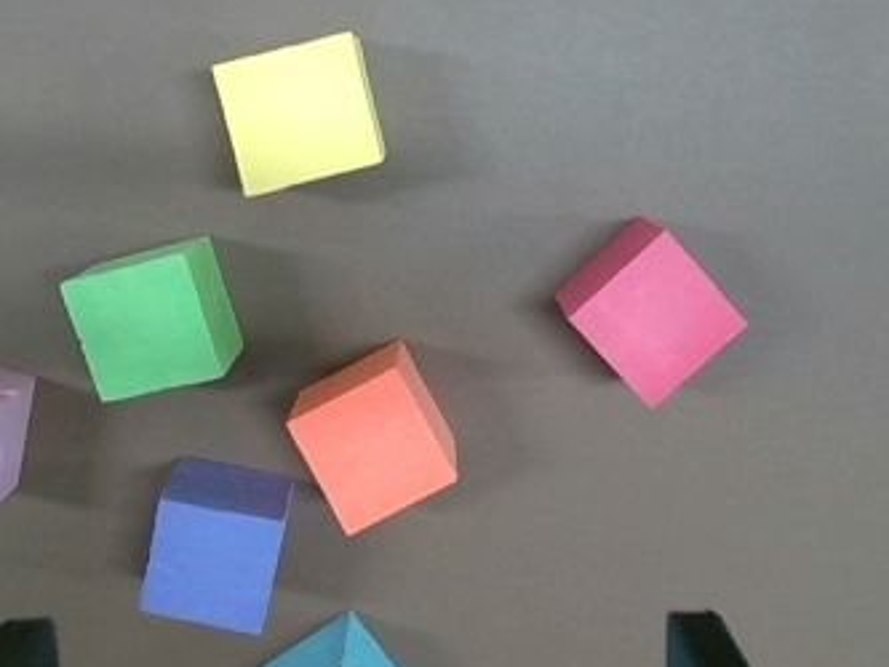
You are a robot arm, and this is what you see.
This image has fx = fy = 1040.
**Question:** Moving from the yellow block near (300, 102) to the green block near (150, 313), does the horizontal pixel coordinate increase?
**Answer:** no

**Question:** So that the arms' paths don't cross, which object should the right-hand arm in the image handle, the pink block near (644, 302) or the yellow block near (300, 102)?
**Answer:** the pink block

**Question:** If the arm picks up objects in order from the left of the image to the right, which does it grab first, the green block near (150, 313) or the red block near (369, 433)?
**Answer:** the green block

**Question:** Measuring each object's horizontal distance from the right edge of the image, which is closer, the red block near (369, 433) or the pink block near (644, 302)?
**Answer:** the pink block

